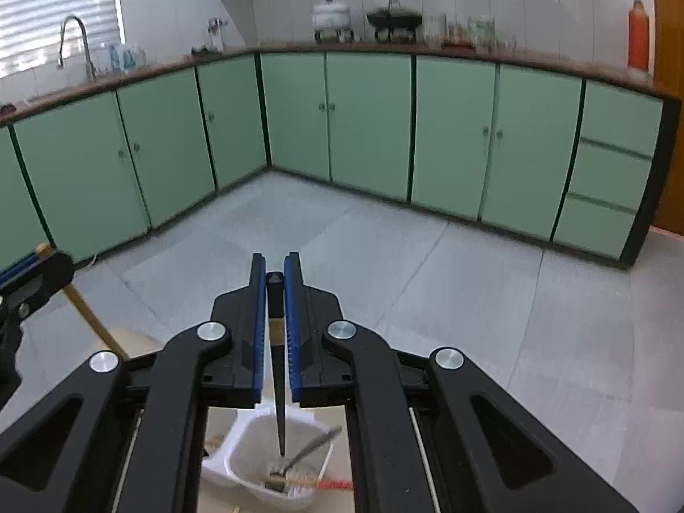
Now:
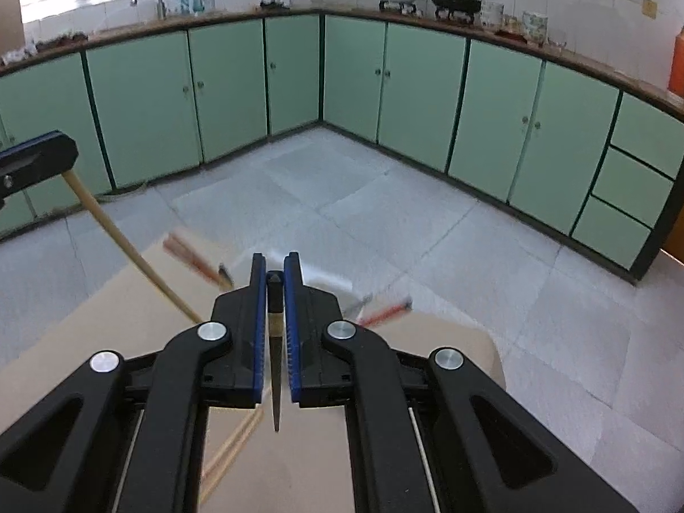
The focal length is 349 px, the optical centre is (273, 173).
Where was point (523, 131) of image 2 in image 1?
[485, 142]
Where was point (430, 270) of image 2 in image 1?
[410, 309]
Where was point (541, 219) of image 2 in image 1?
[518, 228]
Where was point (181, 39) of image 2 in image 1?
[110, 100]
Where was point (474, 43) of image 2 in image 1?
[420, 60]
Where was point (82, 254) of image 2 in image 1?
[39, 341]
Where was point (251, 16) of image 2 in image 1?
[181, 67]
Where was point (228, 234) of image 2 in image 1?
[186, 305]
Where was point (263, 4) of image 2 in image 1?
[194, 52]
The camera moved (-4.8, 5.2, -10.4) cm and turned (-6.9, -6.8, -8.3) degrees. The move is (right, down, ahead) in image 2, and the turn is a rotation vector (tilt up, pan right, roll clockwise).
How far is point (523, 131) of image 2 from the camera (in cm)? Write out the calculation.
Same point in image 1: (485, 142)
Lens distortion: too large to triangulate
Depth by eye ≈ 121.2 cm
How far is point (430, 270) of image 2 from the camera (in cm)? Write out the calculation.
Same point in image 1: (410, 309)
Lens distortion: too large to triangulate
Depth by eye ≈ 116.1 cm
